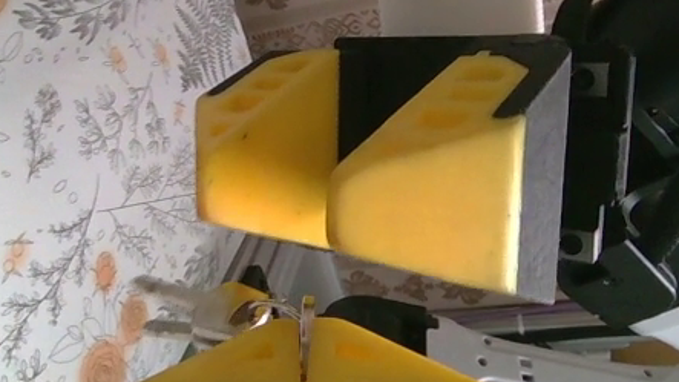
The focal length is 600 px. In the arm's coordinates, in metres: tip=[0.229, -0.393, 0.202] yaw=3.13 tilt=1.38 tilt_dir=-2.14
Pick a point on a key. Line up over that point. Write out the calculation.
Key: pixel (304, 332)
Spot straight below the gripper: left of the image
Error right in the image ≈ -0.010 m, after correcting for the viewing angle (in raw pixels, the point is right of the landing spot)
Error up in the image ≈ 0.001 m
Image right, in the arm's axes = (cos(yaw), sin(yaw)) = (cos(3.13), sin(3.13)) = (-1.000, 0.012)
Image up, in the arm's axes = (-sin(yaw), cos(yaw)) = (-0.012, -1.000)
Move = error right * image right + error up * image up = -0.010 * (-1.000, 0.012) + 0.001 * (-0.012, -1.000) = (0.010, -0.001) m
Target = tip + move = (0.229, -0.393) + (0.010, -0.001) = (0.239, -0.394) m
Distance to move = sqrt(0.010^2 + (-0.001)^2) = 0.010 m
Lined up before moving (within 0.02 m)? 0.010 < 0.02, so yes
